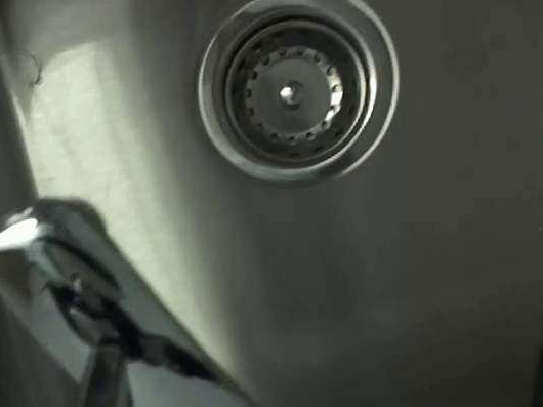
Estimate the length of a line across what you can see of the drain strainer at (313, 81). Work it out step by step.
True span ≈ 11.7 cm
Endpoints: (199, 103), (396, 66)
Span in the image = √((396 - 199)² + (103 - 66)²) = 200 px
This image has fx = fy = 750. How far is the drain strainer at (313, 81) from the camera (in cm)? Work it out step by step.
Depth = focal length × true span / span in the image = 750 × 11.7 / 200 = 43.9 cm
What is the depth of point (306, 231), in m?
0.454
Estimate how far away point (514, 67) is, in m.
0.424
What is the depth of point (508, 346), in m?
0.441
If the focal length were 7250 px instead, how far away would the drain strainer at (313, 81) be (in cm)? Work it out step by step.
Depth = focal length × true span / span in the image = 7250 × 11.7 / 200 = 424.1 cm
